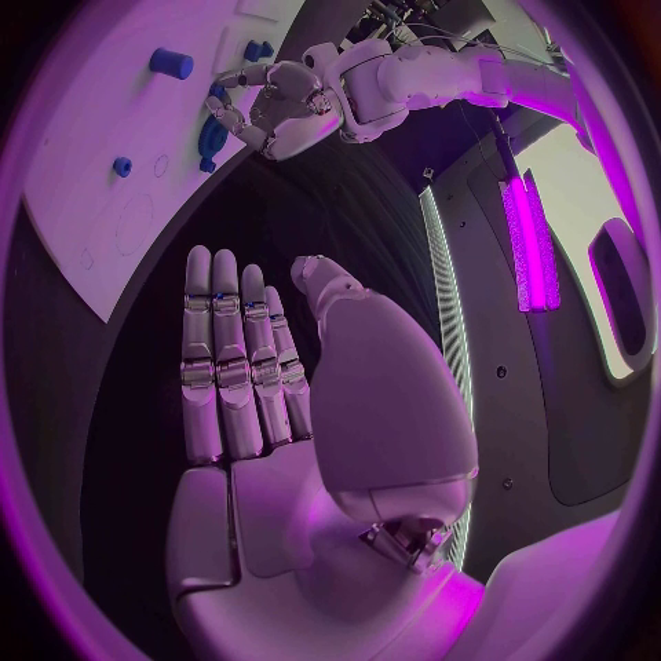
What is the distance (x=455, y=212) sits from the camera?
1990 mm

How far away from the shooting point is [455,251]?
6.240 feet

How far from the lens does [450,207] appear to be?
208.3 centimetres

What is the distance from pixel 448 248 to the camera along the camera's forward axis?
201.9 cm

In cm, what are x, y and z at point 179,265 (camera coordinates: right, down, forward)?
(-26.8, -9.5, 27.1)

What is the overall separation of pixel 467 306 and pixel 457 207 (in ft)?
4.09

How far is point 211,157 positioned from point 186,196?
6.3 cm

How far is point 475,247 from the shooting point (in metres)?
1.62

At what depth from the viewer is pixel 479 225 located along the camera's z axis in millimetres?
1598

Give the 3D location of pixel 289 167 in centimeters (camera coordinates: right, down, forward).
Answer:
(-16.2, -59.0, 71.3)

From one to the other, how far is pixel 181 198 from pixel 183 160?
0.06m

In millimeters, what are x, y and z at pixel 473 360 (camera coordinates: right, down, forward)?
(1397, 232, 1423)

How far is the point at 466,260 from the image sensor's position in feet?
5.68

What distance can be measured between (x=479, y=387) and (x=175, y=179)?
202.5 cm

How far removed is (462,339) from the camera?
1563 mm

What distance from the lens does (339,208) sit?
919 millimetres
